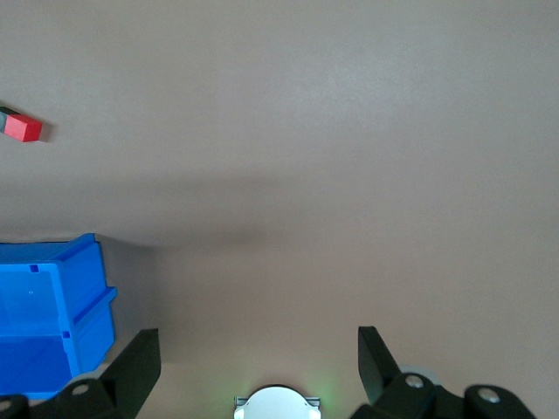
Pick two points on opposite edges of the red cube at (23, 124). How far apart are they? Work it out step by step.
True size ~ 4.6 cm
Edge pixels: (19, 140), (26, 115)
Apparent size = sqrt((26 - 19)**2 + (140 - 115)**2) = 26 px
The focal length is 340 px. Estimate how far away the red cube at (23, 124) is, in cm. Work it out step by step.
Distance from the camera = focal length * true size / apparent size = 340 * 4.6 / 26 = 60.2 cm
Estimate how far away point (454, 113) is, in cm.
57.6
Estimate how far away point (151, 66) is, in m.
0.57
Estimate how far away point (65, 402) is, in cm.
9.8
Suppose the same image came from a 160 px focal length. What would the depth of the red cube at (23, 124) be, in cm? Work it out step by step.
Distance from the camera = focal length * true size / apparent size = 160 * 4.6 / 26 = 28.3 cm
